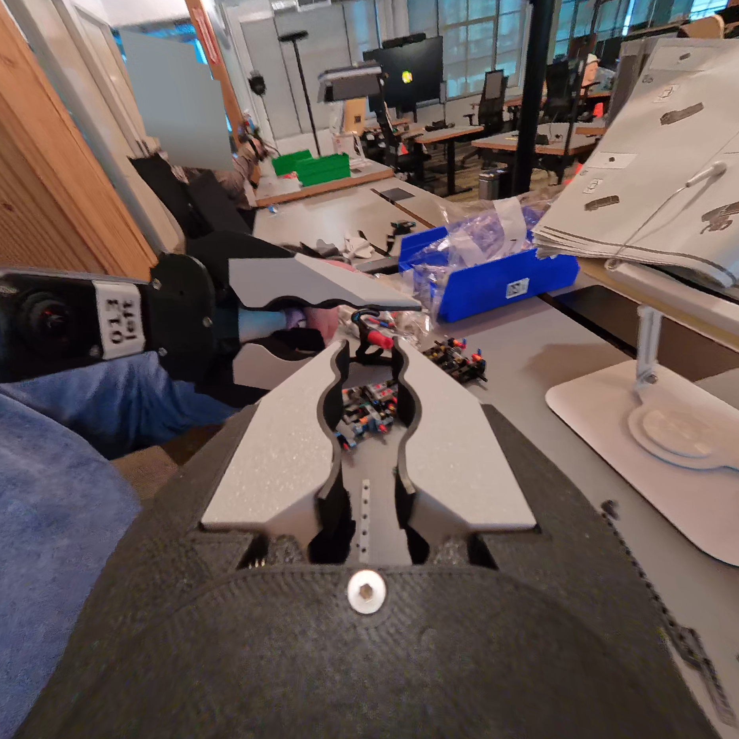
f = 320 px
Which is more close to camera, the blue bin at (484, 276) or the white stand at (648, 423)? The white stand
Report the depth value at the instruction booklet at (669, 177). About 28.9cm
What's the depth of point (326, 76) in this frame? About 147.9cm
